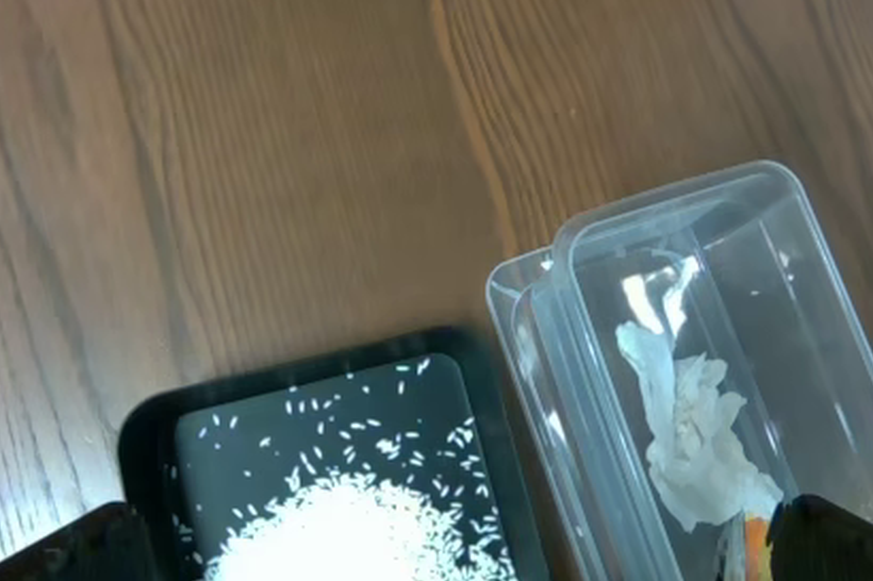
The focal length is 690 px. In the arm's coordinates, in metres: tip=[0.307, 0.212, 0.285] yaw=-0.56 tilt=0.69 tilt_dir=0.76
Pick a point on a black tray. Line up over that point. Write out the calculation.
Black tray: pixel (165, 462)
Where the gripper would land: (342, 461)
Error right in the image ≈ -0.093 m
Error up in the image ≈ -0.003 m
Image right, in the arm's axes = (cos(yaw), sin(yaw)) = (cos(-0.56), sin(-0.56)) = (0.847, -0.531)
Image up, in the arm's axes = (-sin(yaw), cos(yaw)) = (0.531, 0.847)
Move = error right × image right + error up × image up = -0.093 × (0.847, -0.531) + (-0.003) × (0.531, 0.847) = (-0.080, 0.047) m
New position = tip + move = (0.307, 0.212) + (-0.080, 0.047) = (0.227, 0.259) m
Length of the move = √((-0.080)² + 0.047²) = 0.093 m
Lined up before the move (within 0.02 m)? 0.093 ≥ 0.02, so no
